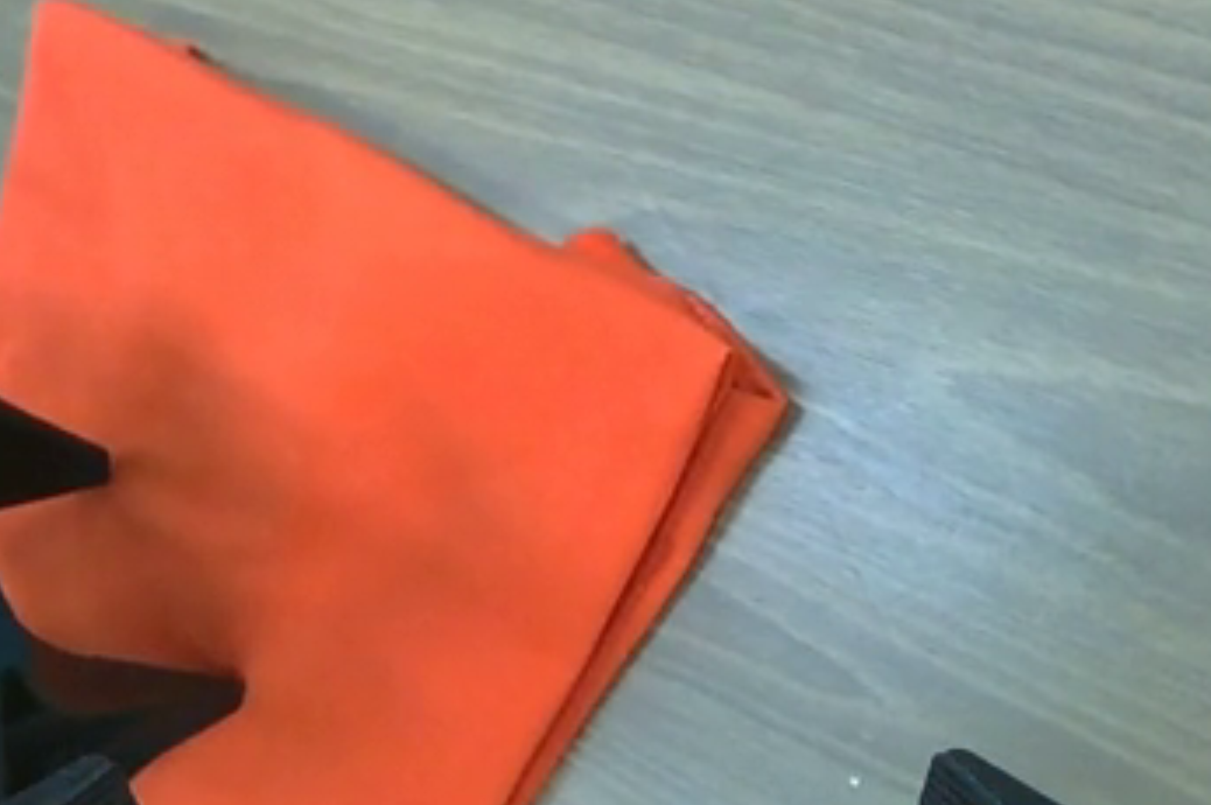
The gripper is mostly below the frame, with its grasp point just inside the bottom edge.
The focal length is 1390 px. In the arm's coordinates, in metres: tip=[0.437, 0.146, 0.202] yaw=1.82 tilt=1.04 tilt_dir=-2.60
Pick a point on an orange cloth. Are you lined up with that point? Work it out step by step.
Orange cloth: at (428, 442)
Where the gripper would land if it went straight down: (907, 757)
Error right in the image ≈ -0.114 m
Error up in the image ≈ 0.081 m
Image right, in the arm's axes = (cos(yaw), sin(yaw)) = (cos(1.82), sin(1.82)) = (-0.247, 0.969)
Image up, in the arm's axes = (-sin(yaw), cos(yaw)) = (-0.969, -0.247)
Move = error right × image right + error up × image up = -0.114 × (-0.247, 0.969) + 0.081 × (-0.969, -0.247) = (-0.050, -0.130) m
Goal = tip + move = (0.437, 0.146) + (-0.050, -0.130) = (0.387, 0.016) m
Distance to move = √((-0.050)² + (-0.130)²) = 0.139 m
Lined up (within 0.02 m)? 0.139 ≥ 0.02, so no
